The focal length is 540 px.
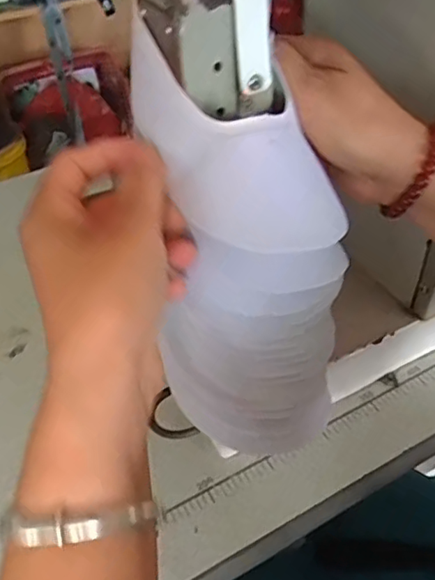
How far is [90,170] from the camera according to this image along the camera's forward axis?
265mm

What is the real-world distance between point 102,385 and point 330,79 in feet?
0.625

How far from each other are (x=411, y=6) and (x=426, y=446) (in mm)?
307

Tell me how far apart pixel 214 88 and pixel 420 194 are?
12.1 centimetres

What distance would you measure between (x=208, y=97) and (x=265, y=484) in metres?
0.274

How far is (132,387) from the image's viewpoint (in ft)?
0.677

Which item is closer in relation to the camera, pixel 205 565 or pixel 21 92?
pixel 205 565

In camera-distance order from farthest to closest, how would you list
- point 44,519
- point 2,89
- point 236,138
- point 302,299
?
1. point 2,89
2. point 302,299
3. point 236,138
4. point 44,519

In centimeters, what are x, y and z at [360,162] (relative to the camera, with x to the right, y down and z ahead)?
(7.6, -6.7, 28.7)

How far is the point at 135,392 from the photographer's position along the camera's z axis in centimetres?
20.9

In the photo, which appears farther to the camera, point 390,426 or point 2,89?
point 2,89

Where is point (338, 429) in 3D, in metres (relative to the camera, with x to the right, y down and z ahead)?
(0.094, 0.108, 0.422)

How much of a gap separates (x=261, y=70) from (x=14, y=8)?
186.1 centimetres

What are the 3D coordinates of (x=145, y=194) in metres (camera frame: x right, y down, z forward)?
(-0.031, -0.041, 0.235)

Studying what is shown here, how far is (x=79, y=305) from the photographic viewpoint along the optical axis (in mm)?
200

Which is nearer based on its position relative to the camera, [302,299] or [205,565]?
[302,299]

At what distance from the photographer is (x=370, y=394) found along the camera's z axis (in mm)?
446

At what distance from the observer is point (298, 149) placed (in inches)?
10.31

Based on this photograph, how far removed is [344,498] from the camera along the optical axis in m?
0.391

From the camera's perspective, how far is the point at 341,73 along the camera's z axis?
279mm

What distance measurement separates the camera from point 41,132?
1.954m

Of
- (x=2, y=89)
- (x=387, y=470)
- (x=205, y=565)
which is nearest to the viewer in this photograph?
(x=205, y=565)

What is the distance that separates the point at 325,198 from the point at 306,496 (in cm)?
23.4
